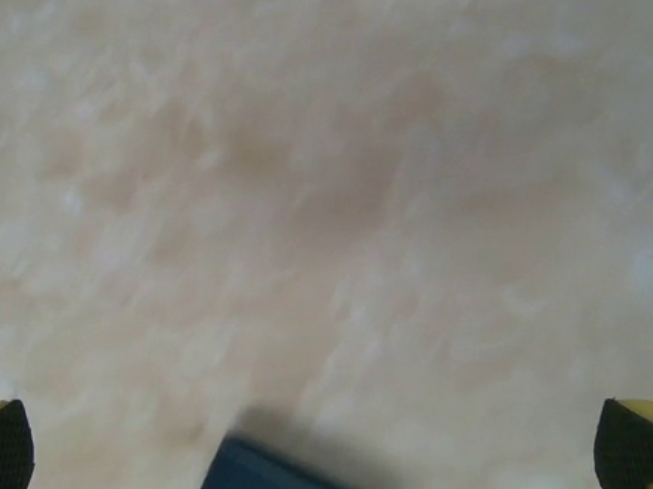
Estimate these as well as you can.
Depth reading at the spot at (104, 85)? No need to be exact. 32 cm
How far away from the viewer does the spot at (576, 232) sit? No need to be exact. 24 cm
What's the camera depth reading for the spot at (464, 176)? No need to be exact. 26 cm
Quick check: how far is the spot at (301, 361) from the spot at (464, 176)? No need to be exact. 11 cm
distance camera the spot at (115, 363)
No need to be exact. 27 cm
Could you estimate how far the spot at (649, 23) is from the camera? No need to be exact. 26 cm
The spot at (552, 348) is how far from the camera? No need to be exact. 23 cm
